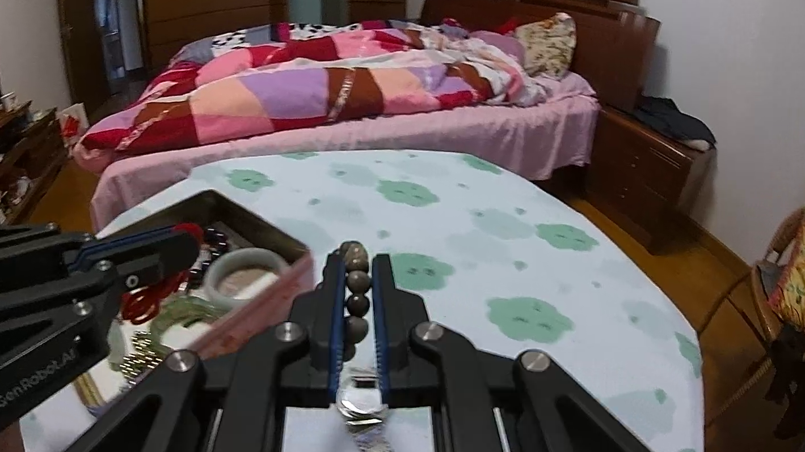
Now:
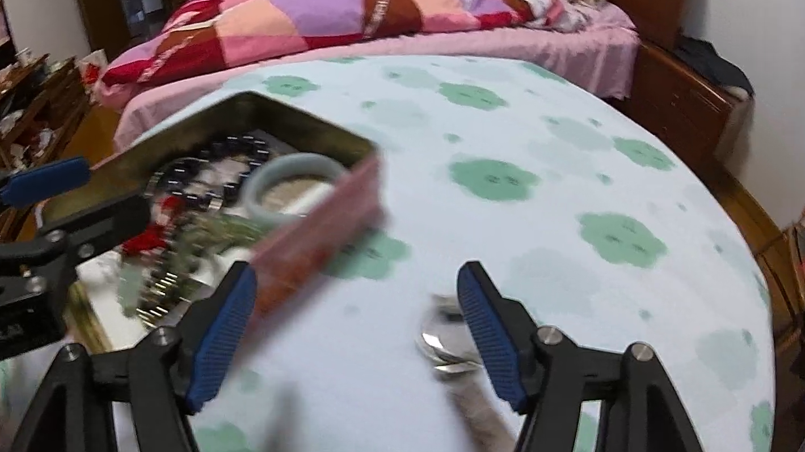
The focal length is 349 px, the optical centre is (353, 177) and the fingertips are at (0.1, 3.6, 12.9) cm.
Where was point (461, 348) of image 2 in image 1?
[368, 407]
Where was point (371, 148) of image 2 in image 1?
[307, 250]
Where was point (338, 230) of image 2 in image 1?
[276, 315]
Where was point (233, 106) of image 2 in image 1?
[198, 201]
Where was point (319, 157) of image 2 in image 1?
[267, 252]
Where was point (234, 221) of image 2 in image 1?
[196, 302]
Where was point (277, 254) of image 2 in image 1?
[227, 330]
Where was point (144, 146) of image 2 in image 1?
[126, 231]
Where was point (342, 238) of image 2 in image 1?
[278, 321]
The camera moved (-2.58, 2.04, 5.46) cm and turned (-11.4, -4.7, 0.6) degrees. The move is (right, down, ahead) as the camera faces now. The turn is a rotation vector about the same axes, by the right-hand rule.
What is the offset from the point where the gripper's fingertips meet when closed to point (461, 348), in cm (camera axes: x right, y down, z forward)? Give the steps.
Match in image 1: (368, 407)
Lens distortion: too large to triangulate
Estimated depth ≈ 14.9 cm
Right of the camera ≈ 5.3 cm
Down from the camera ≈ 8.3 cm
From the fingertips = (right, down, depth) - fingertips = (5.3, 8.3, 14.9) - (0.1, 3.6, 12.9) = (5.2, 4.7, 2.0) cm
Between the fingers? no
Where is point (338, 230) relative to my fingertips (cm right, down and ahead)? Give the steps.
Match in image 1: (276, 315)
Lens distortion: too large to triangulate
Estimated depth ≈ 19.3 cm
Right of the camera = (x - centre x) · depth / focal length = (338 - 353) · 19.3 / 349 = -0.8 cm
Down from the camera = (y - centre y) · depth / focal length = (230 - 177) · 19.3 / 349 = 2.9 cm
From the fingertips = (right, down, depth) - fingertips = (-0.8, 2.9, 19.3) - (0.1, 3.6, 12.9) = (-0.9, -0.7, 6.4) cm
Between the fingers? no
